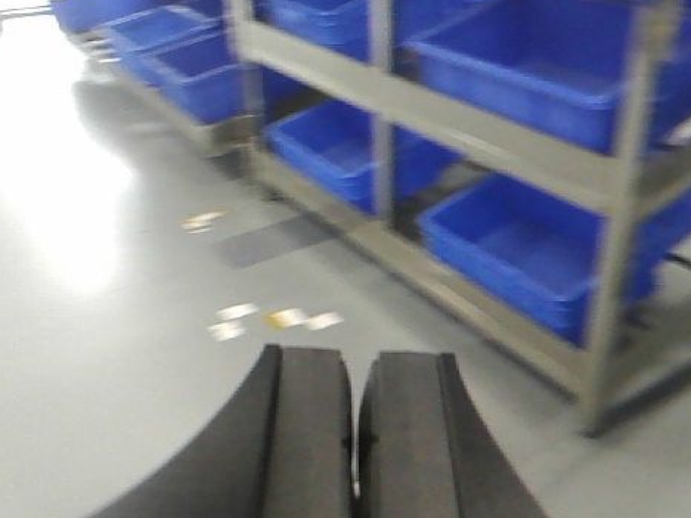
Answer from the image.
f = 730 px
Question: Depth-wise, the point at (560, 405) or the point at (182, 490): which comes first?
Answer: The point at (182, 490).

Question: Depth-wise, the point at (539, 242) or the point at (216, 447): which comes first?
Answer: The point at (216, 447).

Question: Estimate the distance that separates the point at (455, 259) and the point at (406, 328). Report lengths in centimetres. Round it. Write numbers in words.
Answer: Twenty-one centimetres.

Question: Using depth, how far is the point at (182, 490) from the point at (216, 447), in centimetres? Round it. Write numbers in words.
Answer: One centimetre.

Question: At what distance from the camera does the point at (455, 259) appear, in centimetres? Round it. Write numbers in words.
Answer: One hundred sixty-four centimetres.

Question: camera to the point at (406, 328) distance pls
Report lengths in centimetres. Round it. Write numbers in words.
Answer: One hundred seventy-two centimetres.

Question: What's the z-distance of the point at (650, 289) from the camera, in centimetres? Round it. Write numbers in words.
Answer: One hundred fifty-nine centimetres.

